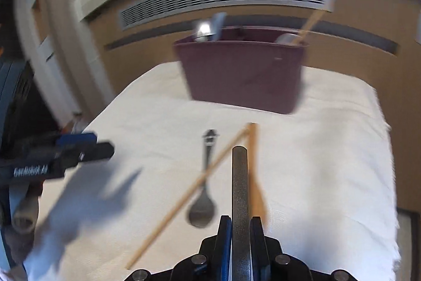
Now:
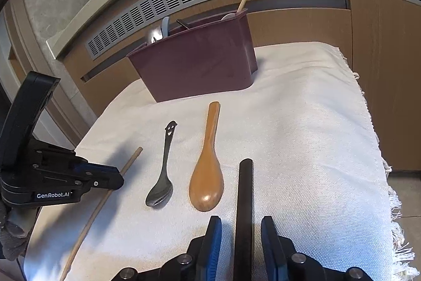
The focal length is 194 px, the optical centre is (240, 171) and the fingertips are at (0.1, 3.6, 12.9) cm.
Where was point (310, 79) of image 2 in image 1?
[352, 127]
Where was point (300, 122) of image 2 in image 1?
[337, 170]
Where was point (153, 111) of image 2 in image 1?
[189, 109]
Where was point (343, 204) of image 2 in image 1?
[362, 253]
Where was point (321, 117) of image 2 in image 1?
[356, 170]
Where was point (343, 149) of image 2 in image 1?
[368, 205]
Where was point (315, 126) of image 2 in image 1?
[352, 179]
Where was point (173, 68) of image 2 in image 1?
[224, 73]
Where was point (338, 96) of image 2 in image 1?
[373, 151]
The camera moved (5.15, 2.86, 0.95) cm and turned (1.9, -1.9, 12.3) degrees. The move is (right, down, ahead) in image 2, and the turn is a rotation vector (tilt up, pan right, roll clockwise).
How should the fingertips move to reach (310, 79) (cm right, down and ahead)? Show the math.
In image 1: (352, 127)
Lens distortion: too large to triangulate
Depth ≈ 21.0 cm
Right of the camera ≈ 8.7 cm
Down from the camera ≈ -11.4 cm
Offset = (right, down, depth) − fingertips = (8.7, -11.4, 21.0) − (0.1, 3.6, 12.9) = (8.6, -15.0, 8.1) cm
Would the fingertips close on that exact spot? no
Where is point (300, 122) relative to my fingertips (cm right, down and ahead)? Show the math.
In image 1: (337, 170)
Lens distortion: too large to triangulate
Depth ≈ 16.8 cm
Right of the camera ≈ 5.4 cm
Down from the camera ≈ -4.5 cm
Offset = (right, down, depth) − fingertips = (5.4, -4.5, 16.8) − (0.1, 3.6, 12.9) = (5.3, -8.1, 3.9) cm
Would the fingertips close on that exact spot? no
